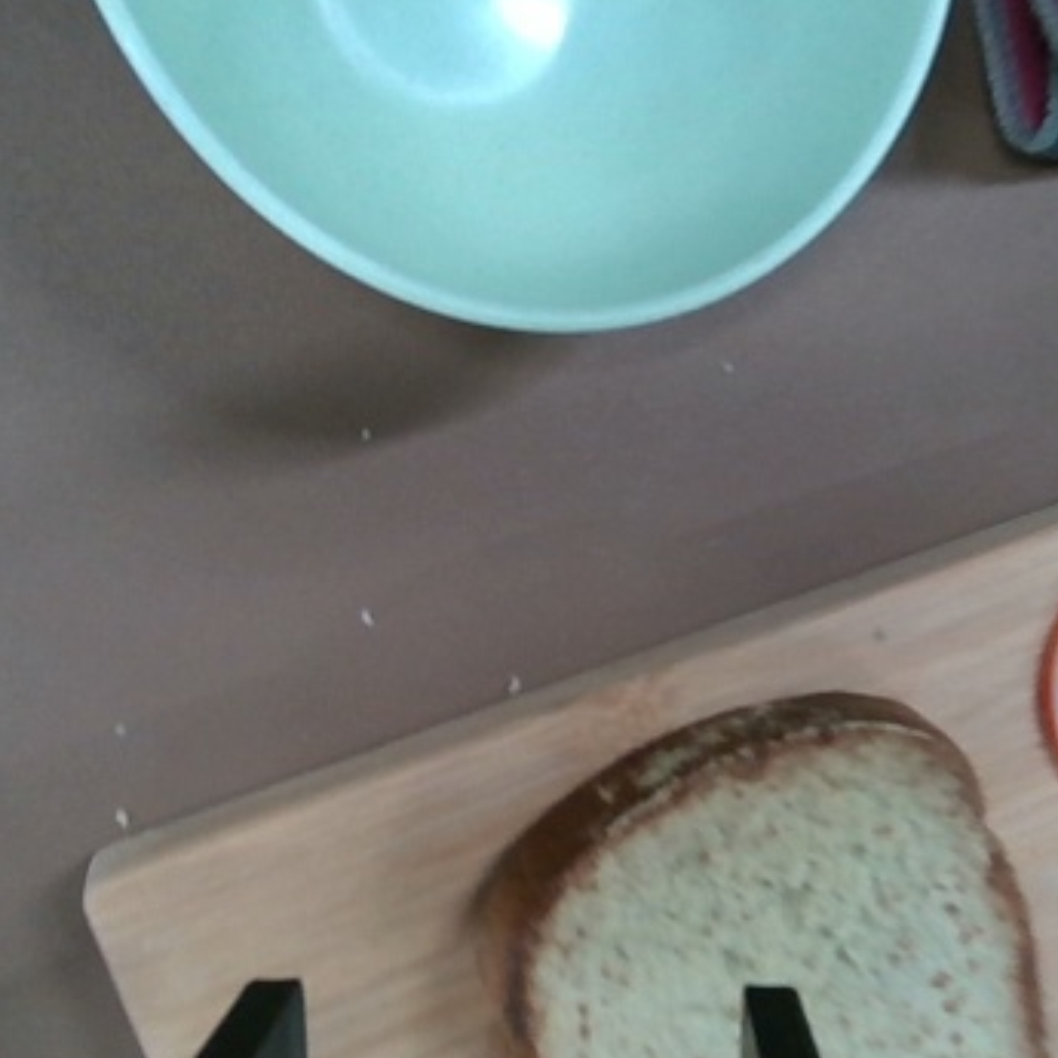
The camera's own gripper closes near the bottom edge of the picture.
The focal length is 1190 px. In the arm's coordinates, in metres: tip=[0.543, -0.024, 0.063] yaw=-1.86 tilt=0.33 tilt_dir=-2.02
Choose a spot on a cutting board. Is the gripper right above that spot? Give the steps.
Cutting board: pixel (332, 881)
Spot straight below the gripper: (446, 889)
Gap right in the picture ≈ -0.021 m
Gap up in the picture ≈ 0.004 m
Picture right, in the arm's axes = (cos(yaw), sin(yaw)) = (cos(-1.86), sin(-1.86)) = (-0.285, -0.958)
Picture up, in the arm's axes = (-sin(yaw), cos(yaw)) = (0.958, -0.285)
Move = gap right × picture right + gap up × picture up = -0.021 × (-0.285, -0.958) + 0.004 × (0.958, -0.285) = (0.010, 0.019) m
New position = tip + move = (0.543, -0.024) + (0.010, 0.019) = (0.553, -0.005) m
Distance to move = √(0.010² + 0.019²) = 0.021 m
Lined up (within 0.02 m)? 0.021 ≥ 0.02, so no
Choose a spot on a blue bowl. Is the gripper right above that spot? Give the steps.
Blue bowl: pixel (535, 99)
Spot straight below the gripper: (446, 889)
Gap right in the picture ≈ 0.018 m
Gap up in the picture ≈ 0.138 m
Picture right, in the arm's axes = (cos(yaw), sin(yaw)) = (cos(-1.86), sin(-1.86)) = (-0.285, -0.958)
Picture up, in the arm's axes = (-sin(yaw), cos(yaw)) = (0.958, -0.285)
Move = gap right × picture right + gap up × picture up = 0.018 × (-0.285, -0.958) + 0.138 × (0.958, -0.285) = (0.127, -0.057) m
New position = tip + move = (0.543, -0.024) + (0.127, -0.057) = (0.670, -0.081) m
Distance to move = √(0.127² + (-0.057)²) = 0.139 m
Lined up (within 0.02 m)? 0.139 ≥ 0.02, so no
